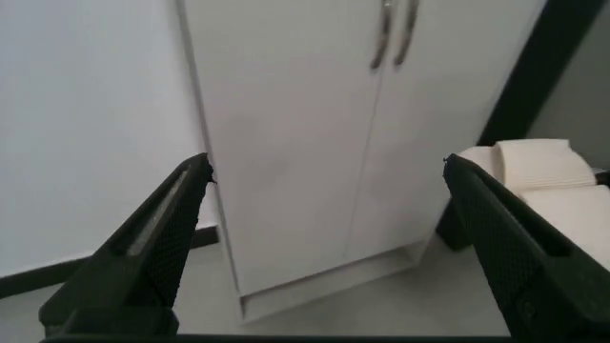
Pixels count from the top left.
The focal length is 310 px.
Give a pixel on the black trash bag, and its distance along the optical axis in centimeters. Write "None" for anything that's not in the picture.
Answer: None
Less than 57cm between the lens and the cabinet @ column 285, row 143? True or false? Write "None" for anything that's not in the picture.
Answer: true
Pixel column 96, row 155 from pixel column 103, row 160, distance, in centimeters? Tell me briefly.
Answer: The real-world distance between pixel column 96, row 155 and pixel column 103, row 160 is approximately 1.4cm.
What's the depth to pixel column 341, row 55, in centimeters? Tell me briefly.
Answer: From the lens, pixel column 341, row 55 is about 34.5cm away.
